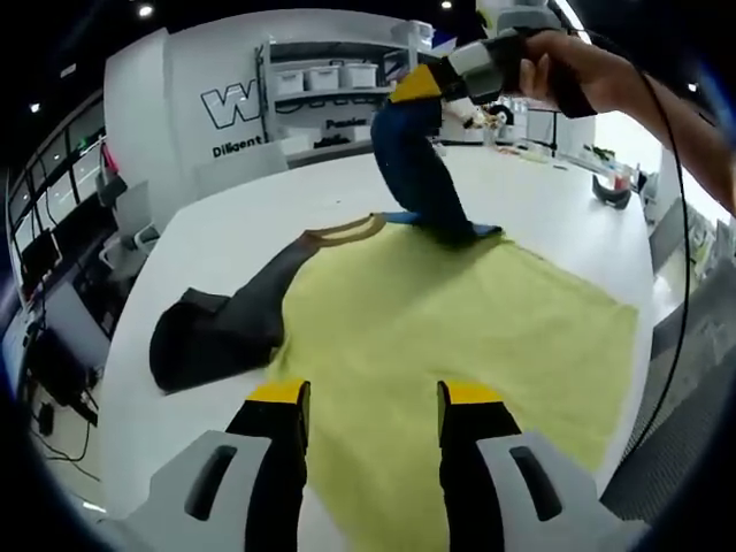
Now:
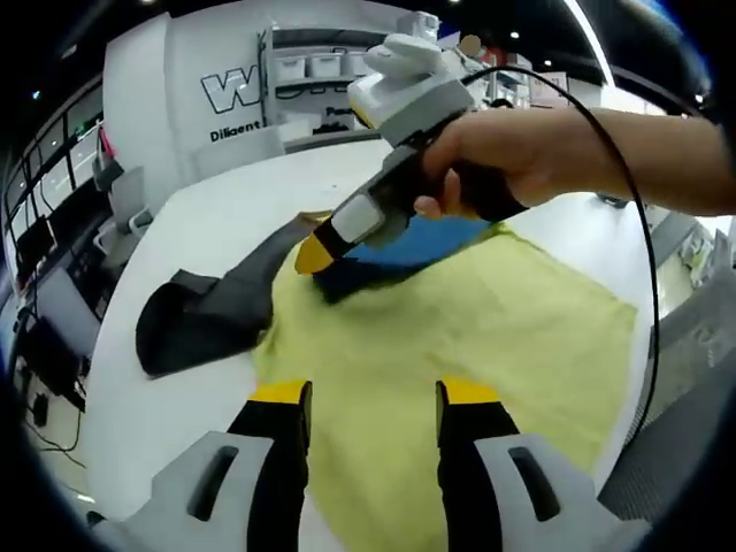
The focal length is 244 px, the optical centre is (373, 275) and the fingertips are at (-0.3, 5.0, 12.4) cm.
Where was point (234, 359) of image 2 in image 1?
[247, 375]
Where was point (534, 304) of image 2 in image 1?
[536, 310]
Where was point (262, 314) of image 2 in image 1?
[274, 331]
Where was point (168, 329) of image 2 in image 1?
[181, 347]
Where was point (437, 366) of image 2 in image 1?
[441, 373]
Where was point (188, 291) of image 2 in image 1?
[200, 310]
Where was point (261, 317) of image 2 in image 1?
[273, 335]
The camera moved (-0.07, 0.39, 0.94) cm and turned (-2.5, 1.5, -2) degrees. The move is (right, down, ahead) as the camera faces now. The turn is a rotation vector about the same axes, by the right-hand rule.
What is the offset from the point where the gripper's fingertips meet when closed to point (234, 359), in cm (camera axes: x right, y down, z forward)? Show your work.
In image 1: (247, 375)
Lens distortion: too large to triangulate
Estimated depth ≈ 16.7 cm
Right of the camera ≈ -11.3 cm
Down from the camera ≈ 6.8 cm
Offset = (right, down, depth) - fingertips = (-11.3, 6.8, 16.7) - (-0.3, 5.0, 12.4) = (-11.0, 1.8, 4.3) cm
Is that point where the fingertips would close? no
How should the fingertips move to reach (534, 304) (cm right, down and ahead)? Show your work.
In image 1: (536, 310)
Lens distortion: too large to triangulate
Estimated depth ≈ 20.0 cm
Right of the camera ≈ 15.7 cm
Down from the camera ≈ 2.8 cm
Offset = (right, down, depth) - fingertips = (15.7, 2.8, 20.0) - (-0.3, 5.0, 12.4) = (16.0, -2.2, 7.6) cm
Is that point where the fingertips would close? no
